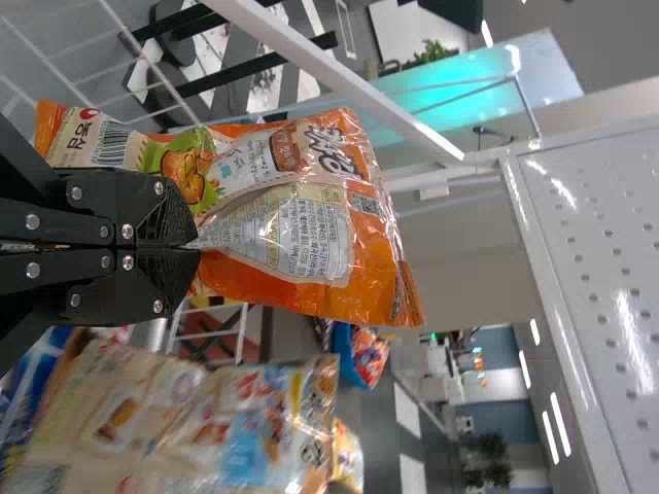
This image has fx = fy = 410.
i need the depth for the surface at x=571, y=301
Around 0.279 m.
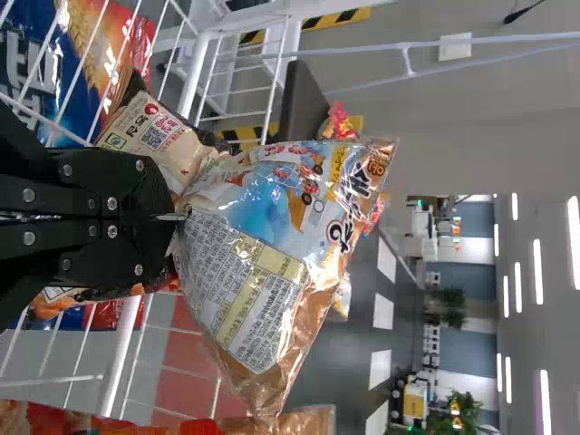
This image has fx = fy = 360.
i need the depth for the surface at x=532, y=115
Around 1.258 m.
